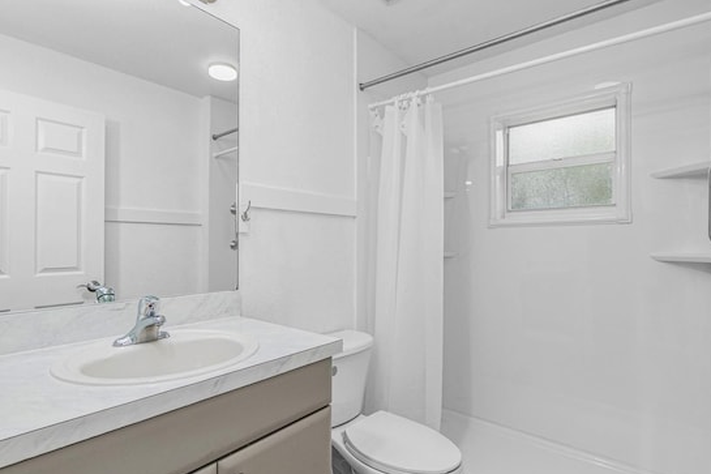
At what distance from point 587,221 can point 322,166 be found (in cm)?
146

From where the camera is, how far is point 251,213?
1.56m

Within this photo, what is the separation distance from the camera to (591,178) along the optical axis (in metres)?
2.13

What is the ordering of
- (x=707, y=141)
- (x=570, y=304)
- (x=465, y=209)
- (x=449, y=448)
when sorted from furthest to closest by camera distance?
(x=465, y=209) → (x=570, y=304) → (x=707, y=141) → (x=449, y=448)

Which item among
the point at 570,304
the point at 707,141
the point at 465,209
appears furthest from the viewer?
the point at 465,209

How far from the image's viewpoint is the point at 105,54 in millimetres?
1215

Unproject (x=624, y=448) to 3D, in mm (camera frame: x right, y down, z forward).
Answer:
(1377, 1084, 1921)

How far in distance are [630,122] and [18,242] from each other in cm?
256

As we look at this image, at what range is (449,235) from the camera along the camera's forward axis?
2557 millimetres

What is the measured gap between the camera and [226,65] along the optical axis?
1.49 m

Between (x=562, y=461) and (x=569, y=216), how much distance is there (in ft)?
4.35

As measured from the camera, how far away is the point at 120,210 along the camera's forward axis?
4.01ft

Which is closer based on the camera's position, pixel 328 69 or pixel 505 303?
pixel 328 69

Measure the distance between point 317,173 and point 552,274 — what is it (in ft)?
4.75

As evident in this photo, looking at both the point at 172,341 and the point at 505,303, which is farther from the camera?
the point at 505,303

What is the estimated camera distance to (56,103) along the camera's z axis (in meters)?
1.10

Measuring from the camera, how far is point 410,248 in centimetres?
191

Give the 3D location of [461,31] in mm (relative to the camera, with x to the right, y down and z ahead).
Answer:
(588, -1138, 2147)

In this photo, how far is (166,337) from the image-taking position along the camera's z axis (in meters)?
1.13

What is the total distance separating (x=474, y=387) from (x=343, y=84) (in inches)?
78.8

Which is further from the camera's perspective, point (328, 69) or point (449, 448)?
point (328, 69)

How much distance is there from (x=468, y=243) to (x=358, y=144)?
0.99 metres

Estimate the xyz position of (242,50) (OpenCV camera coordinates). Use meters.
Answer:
(-0.46, -0.75, 1.55)
